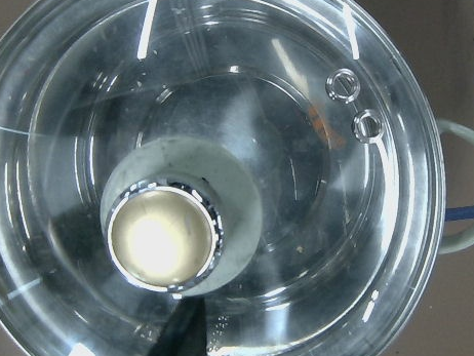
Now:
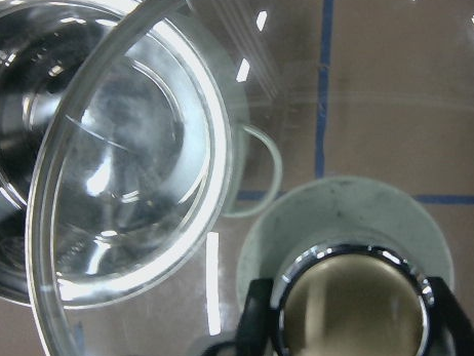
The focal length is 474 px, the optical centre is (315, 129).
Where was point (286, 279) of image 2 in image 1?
moved
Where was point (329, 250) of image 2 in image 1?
moved
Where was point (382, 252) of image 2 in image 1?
moved
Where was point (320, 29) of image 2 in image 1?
out of view
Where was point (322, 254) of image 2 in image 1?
moved
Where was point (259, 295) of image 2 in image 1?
on the gripper
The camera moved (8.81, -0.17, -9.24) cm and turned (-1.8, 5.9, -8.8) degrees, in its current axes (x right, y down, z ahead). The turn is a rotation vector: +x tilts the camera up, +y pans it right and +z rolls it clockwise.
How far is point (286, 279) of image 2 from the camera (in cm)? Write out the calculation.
Same point in image 1: it moved, so can't triangulate
Estimated depth ≈ 13.0 cm
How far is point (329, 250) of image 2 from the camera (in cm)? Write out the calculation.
Same point in image 1: it moved, so can't triangulate
Estimated depth ≈ 12.9 cm
